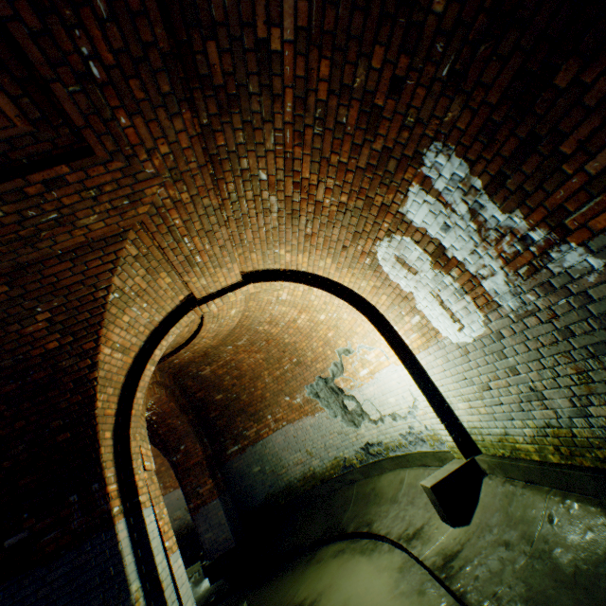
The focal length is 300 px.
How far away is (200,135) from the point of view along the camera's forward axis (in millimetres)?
2771

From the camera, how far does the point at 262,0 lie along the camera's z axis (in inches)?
77.6

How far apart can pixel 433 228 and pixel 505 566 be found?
11.1 ft

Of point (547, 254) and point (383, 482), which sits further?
point (383, 482)

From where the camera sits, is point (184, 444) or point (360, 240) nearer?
point (360, 240)

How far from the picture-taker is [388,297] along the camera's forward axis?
4.52m

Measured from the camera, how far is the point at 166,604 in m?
3.57

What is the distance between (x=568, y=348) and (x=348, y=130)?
2.58m

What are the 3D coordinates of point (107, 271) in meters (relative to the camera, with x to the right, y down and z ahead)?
(-2.22, -0.36, 3.45)

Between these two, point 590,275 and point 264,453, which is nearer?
point 590,275

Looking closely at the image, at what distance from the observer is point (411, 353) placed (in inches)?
190

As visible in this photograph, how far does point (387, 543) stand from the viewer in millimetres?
4852

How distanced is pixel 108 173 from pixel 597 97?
3339 millimetres

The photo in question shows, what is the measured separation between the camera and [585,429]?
2.61 metres

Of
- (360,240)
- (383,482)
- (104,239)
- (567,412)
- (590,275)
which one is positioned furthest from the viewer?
(383,482)

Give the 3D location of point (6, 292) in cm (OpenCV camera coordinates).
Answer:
(-305, -11, 311)

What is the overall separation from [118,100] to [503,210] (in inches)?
117

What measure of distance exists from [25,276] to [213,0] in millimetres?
3045

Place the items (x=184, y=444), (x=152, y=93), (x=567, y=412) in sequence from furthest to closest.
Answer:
1. (x=184, y=444)
2. (x=567, y=412)
3. (x=152, y=93)

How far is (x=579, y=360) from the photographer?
2.39 m

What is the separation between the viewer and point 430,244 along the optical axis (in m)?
3.21

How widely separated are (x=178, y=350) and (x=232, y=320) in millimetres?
1363

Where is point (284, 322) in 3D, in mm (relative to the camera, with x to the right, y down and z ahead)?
(-437, 460, 7176)
